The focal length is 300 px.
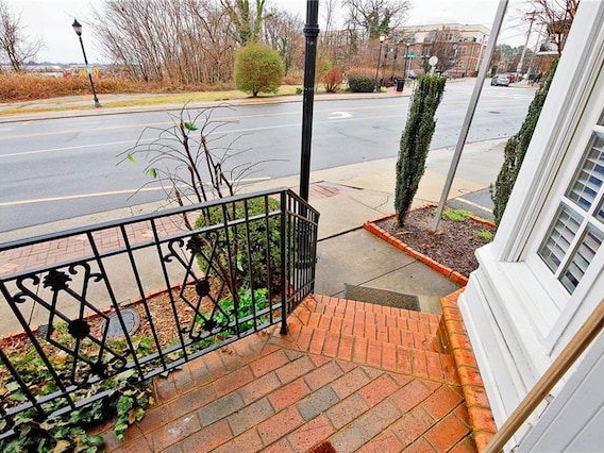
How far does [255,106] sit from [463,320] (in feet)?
45.1

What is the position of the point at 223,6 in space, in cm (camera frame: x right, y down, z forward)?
(-472, -1323, 1826)

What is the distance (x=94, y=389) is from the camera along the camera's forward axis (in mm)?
1633

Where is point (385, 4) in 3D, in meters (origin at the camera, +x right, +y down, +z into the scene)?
(7.90, -21.05, 29.16)

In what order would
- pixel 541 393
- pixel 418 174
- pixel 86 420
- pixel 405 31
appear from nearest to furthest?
pixel 541 393, pixel 86 420, pixel 418 174, pixel 405 31

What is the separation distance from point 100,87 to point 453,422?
22.3 metres

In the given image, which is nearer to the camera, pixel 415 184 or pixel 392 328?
pixel 392 328

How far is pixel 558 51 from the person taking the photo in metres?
6.26

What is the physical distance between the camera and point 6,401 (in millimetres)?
1675

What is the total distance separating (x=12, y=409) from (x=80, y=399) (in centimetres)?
28

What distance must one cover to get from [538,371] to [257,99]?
54.4 ft

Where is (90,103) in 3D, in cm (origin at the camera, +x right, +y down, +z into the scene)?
(-985, -573, 1398)

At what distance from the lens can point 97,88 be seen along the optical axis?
1739cm

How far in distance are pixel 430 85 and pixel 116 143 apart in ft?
27.0

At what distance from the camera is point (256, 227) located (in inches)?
104

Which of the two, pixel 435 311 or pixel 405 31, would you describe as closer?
pixel 435 311

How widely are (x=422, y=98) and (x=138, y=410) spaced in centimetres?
397

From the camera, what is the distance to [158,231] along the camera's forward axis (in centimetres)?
422

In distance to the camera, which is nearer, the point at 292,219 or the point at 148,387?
the point at 148,387

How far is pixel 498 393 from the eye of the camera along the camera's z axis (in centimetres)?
153

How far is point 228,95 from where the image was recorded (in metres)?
17.0

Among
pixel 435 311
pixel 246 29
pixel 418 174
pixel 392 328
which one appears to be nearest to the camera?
pixel 392 328

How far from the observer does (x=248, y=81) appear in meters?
15.8
